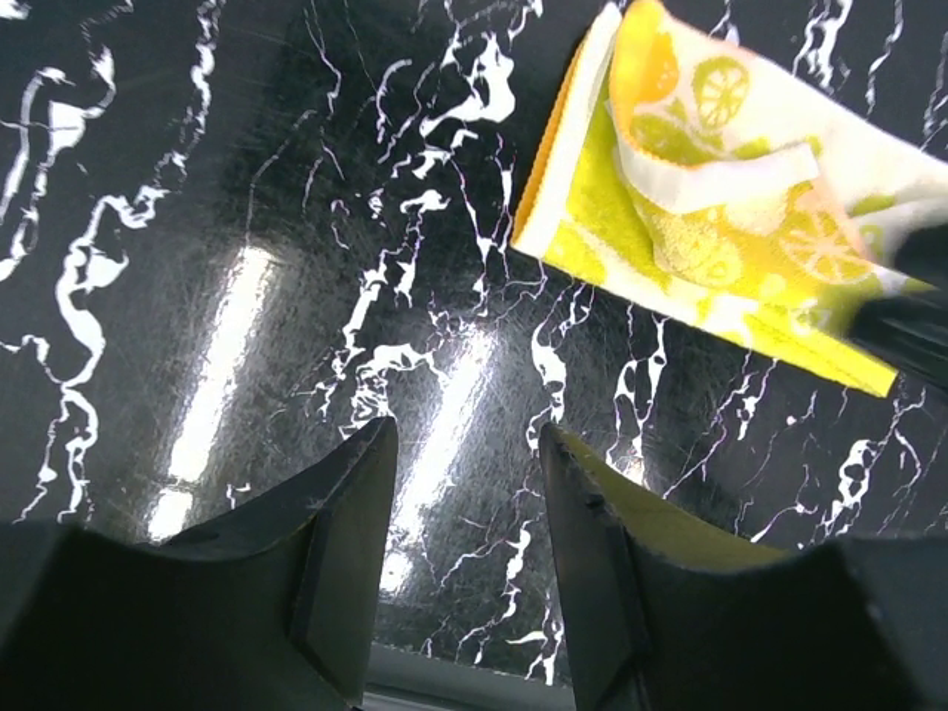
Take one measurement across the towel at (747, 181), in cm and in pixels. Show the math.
Physical size ≈ 14.1 cm
Opposite edges: (690, 325), (790, 76)
Apparent size = sqrt((790 - 690)^2 + (325 - 76)^2) = 268 px
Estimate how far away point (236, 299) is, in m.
0.269
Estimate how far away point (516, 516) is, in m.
0.316
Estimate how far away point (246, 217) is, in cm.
26.5
